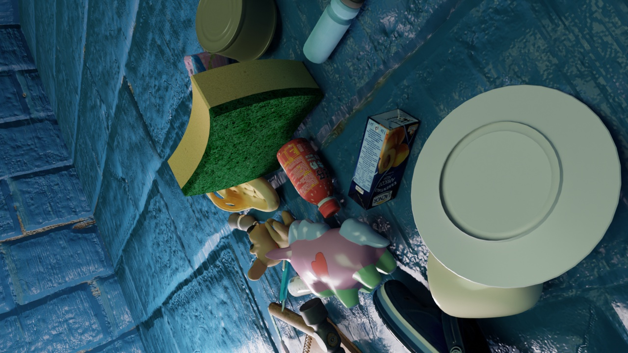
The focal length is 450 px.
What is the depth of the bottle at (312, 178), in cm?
74.5
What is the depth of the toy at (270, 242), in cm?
87.4
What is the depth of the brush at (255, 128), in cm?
74.7
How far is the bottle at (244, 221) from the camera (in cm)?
100.6
